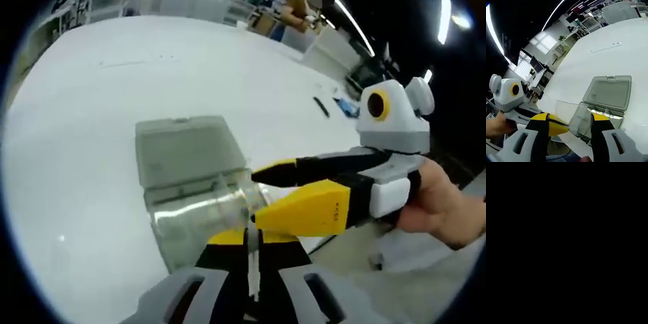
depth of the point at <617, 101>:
0.17m
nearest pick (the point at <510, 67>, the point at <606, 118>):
the point at <606, 118>
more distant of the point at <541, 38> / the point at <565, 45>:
the point at <541, 38>
